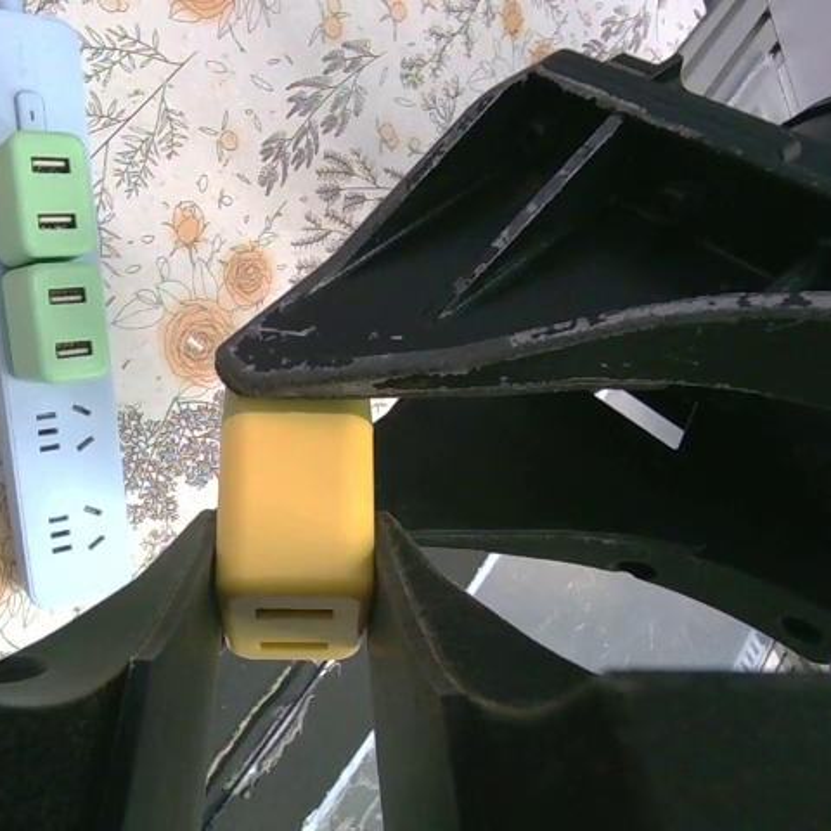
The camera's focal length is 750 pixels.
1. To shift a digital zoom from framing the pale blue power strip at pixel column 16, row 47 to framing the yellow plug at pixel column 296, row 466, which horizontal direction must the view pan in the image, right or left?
right
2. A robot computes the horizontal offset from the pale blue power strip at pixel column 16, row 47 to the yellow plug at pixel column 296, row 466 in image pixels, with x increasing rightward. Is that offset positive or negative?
positive
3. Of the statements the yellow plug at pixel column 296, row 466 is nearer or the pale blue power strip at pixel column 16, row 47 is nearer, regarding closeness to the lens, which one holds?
the yellow plug is nearer
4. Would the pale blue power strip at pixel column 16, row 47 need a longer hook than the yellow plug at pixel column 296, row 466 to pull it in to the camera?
yes
